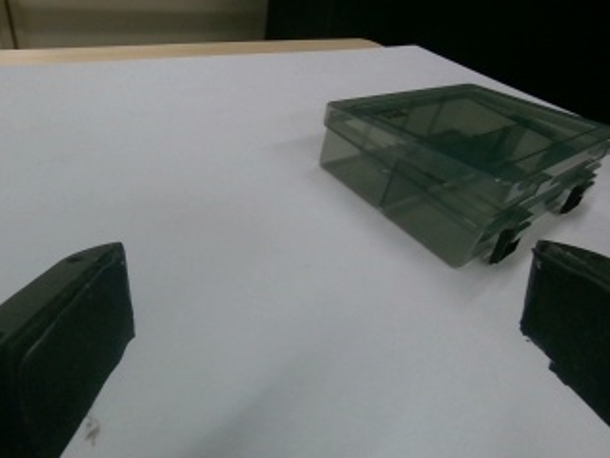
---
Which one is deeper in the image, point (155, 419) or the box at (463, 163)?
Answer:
The box at (463, 163).
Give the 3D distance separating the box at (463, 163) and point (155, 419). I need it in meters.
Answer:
~0.190 m.
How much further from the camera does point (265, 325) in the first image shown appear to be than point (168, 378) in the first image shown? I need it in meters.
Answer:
~0.030 m.
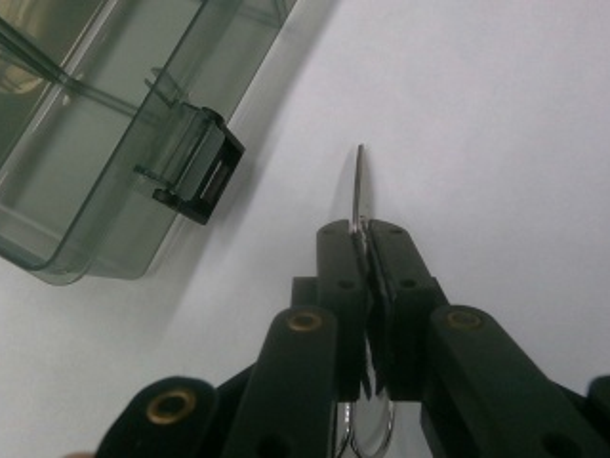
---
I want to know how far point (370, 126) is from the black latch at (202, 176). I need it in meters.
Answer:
~0.057 m.
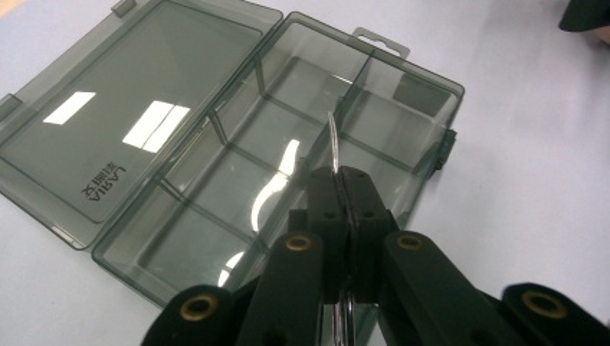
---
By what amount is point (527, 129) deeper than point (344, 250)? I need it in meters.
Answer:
~0.159 m.
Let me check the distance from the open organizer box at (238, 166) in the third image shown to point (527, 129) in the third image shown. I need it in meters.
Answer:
~0.221 m.
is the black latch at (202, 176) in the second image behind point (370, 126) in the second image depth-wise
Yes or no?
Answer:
No.
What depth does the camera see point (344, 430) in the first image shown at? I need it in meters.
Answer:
~0.158 m.
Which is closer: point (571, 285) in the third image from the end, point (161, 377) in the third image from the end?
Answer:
Point (571, 285) in the third image from the end.
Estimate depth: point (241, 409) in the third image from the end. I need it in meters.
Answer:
~0.155 m.
